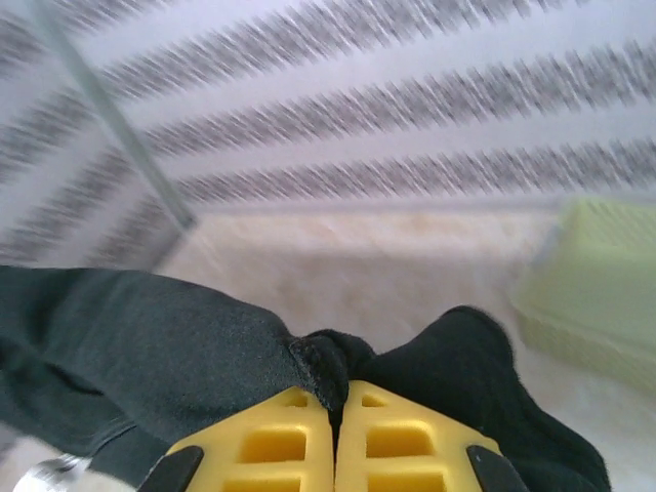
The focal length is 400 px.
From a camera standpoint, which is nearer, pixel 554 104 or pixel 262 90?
pixel 554 104

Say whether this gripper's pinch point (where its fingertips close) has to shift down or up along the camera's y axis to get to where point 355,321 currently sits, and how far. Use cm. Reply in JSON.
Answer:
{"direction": "down", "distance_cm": 7.3}

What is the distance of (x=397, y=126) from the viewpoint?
0.65m

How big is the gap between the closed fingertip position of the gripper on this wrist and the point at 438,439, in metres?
0.03

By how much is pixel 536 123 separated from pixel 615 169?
134mm

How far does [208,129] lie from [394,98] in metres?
0.39

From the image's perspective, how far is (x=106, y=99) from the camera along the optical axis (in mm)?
826

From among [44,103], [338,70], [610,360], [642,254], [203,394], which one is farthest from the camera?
[44,103]

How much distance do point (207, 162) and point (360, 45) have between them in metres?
0.44

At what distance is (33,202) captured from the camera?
0.73 m

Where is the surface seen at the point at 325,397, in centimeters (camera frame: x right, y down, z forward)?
(-0.1, 2.9, 7.8)

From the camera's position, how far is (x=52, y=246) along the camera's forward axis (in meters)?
0.76

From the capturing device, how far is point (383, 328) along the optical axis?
589 millimetres

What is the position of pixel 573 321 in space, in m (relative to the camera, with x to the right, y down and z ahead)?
(0.307, 0.089, 0.501)

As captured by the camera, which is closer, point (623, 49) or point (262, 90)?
point (623, 49)

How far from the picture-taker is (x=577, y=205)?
53.0 centimetres

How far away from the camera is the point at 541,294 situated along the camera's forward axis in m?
0.52

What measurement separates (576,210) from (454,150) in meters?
0.20

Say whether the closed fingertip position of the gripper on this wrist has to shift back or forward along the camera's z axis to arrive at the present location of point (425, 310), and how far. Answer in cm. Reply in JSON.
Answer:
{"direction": "forward", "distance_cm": 49.4}

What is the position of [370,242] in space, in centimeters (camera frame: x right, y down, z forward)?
(7.7, -1.4, 73.2)

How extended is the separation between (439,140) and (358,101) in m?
0.14

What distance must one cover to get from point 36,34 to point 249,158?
43.3 cm

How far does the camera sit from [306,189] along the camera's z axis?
2.705 feet

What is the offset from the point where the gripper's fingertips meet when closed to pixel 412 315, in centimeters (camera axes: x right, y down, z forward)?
(12.2, 5.9, 49.6)

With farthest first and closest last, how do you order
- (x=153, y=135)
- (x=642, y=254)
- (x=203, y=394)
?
(x=153, y=135), (x=642, y=254), (x=203, y=394)

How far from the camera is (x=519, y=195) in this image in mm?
661

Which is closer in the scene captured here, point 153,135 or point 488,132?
point 488,132
